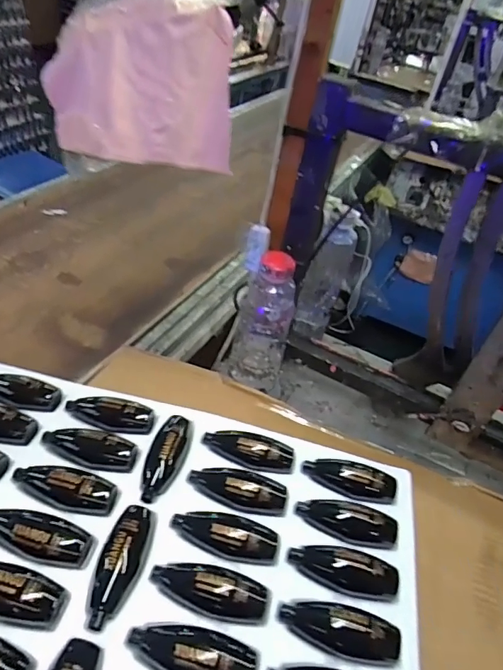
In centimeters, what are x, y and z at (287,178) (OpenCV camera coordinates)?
(4.0, -17.2, 50.9)

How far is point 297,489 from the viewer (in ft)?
1.632

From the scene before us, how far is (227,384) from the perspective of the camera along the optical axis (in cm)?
62.5

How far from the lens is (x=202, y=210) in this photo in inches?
44.04

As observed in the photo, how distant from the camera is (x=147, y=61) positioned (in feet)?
1.235

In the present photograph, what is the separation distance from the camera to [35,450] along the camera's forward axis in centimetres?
48.9

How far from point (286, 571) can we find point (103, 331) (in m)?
0.459

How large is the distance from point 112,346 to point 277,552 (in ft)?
1.301

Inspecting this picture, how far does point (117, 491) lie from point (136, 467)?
0.112ft

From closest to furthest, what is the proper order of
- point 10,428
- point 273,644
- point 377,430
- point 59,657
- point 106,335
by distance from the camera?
point 59,657 < point 273,644 < point 10,428 < point 377,430 < point 106,335

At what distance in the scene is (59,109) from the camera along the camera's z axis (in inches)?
15.91

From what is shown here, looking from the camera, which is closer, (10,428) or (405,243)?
(10,428)

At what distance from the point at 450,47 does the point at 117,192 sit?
1.600m

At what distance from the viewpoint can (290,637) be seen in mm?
397

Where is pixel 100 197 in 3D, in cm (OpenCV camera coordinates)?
(-35.2, -32.2, 108.0)

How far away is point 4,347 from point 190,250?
0.424 m

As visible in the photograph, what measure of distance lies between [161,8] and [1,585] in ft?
1.537

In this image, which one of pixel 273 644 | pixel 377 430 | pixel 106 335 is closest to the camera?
pixel 273 644

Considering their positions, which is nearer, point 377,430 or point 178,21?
point 178,21

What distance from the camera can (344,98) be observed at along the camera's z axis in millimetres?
439

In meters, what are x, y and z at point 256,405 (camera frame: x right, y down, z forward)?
(0.007, 0.092, 0.606)

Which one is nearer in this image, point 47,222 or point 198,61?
point 198,61

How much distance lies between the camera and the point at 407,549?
464mm
